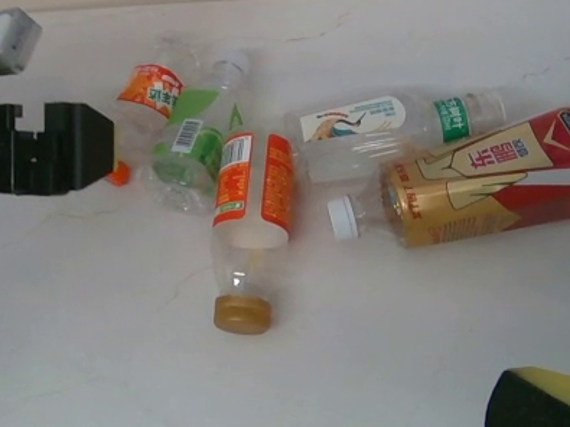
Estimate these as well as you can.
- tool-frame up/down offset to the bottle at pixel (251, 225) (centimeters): 13.5 down
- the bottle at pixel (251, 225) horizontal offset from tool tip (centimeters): 3.2 to the right
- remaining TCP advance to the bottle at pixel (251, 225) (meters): 0.287
